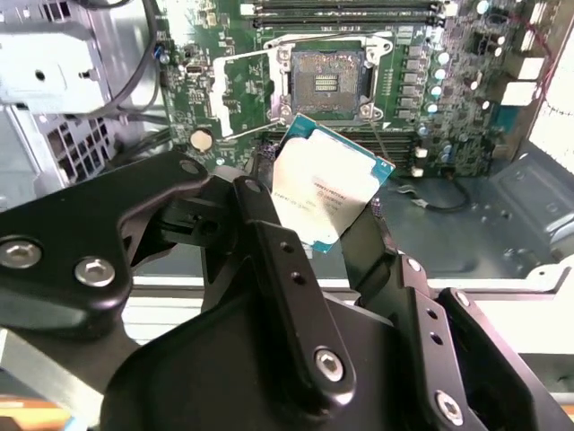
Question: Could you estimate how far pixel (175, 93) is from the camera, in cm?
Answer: 31.0 centimetres.

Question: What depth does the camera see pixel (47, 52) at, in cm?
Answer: 21.5 centimetres.

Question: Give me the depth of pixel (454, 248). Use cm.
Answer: 26.6 centimetres.

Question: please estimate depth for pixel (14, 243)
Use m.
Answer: 0.060 metres.

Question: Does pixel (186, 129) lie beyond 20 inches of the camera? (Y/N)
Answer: N.

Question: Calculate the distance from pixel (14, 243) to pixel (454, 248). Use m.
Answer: 0.269 metres.

